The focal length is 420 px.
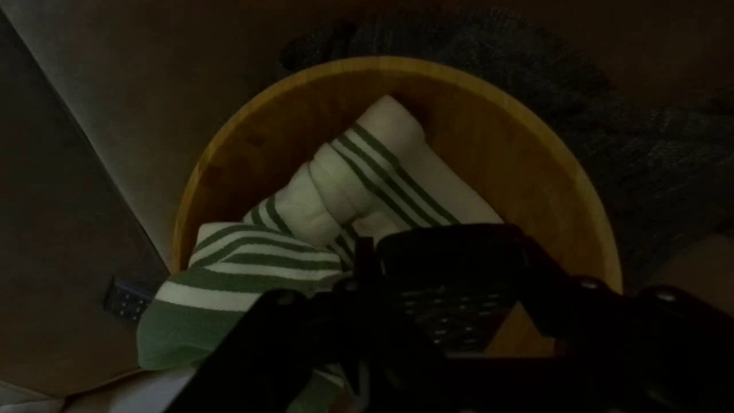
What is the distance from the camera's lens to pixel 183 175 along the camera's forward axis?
46.1 cm

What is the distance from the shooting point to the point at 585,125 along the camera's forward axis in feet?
1.067

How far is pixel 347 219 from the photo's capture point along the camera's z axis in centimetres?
31.5

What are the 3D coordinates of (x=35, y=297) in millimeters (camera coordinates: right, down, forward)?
(-434, 114, 546)

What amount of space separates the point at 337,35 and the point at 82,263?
44.9cm

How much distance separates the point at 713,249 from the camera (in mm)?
408

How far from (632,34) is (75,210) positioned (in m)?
0.620

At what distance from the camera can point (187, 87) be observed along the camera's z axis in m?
0.425

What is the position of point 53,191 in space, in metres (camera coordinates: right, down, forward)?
(-0.373, -0.021, 0.496)

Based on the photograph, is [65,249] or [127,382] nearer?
[65,249]

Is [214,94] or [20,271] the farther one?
[20,271]

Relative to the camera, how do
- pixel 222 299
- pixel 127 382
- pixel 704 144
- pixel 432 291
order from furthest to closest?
pixel 127 382, pixel 704 144, pixel 222 299, pixel 432 291

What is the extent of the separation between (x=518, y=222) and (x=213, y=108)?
1.037 ft

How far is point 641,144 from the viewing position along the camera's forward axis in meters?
0.331

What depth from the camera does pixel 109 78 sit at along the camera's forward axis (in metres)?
0.435

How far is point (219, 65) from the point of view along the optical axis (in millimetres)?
413

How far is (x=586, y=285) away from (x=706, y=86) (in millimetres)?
366
